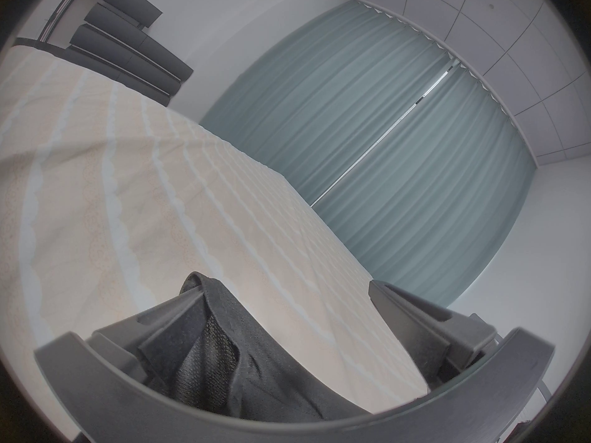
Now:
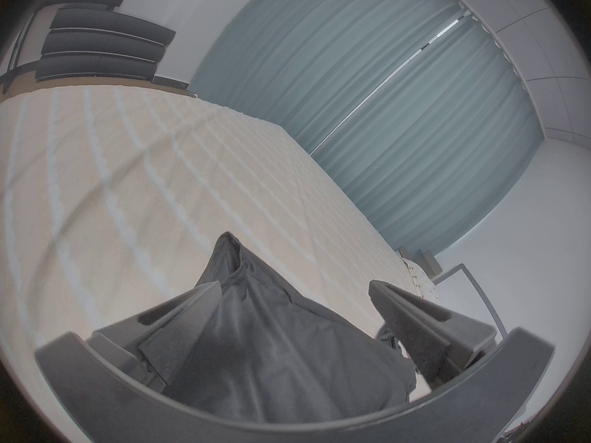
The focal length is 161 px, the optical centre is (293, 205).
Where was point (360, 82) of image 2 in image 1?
[361, 137]
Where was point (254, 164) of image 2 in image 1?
[252, 201]
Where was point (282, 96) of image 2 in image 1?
[285, 147]
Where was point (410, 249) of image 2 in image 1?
hidden
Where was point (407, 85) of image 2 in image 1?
[406, 138]
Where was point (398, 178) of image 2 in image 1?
[401, 232]
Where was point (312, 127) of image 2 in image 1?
[313, 180]
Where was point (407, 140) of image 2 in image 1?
[409, 192]
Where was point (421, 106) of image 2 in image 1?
[420, 158]
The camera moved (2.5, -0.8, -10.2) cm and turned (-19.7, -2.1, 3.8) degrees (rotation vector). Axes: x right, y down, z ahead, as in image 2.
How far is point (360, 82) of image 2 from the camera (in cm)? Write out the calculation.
Same point in image 1: (361, 137)
Lens distortion: too large to triangulate
Depth ≈ 106.7 cm
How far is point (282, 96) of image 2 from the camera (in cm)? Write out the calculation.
Same point in image 1: (285, 147)
Lens distortion: too large to triangulate
Depth ≈ 128.3 cm
